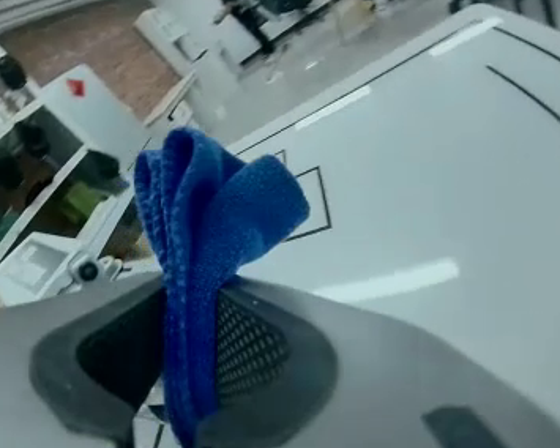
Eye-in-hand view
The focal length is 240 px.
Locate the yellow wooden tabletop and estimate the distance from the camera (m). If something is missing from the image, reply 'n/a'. n/a
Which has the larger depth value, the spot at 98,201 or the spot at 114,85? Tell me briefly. The spot at 114,85, it's more distant.
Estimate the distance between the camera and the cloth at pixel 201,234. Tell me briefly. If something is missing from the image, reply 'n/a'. Roughly 0.10 meters.
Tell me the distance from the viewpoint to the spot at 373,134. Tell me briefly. Somewhere near 0.29 meters.
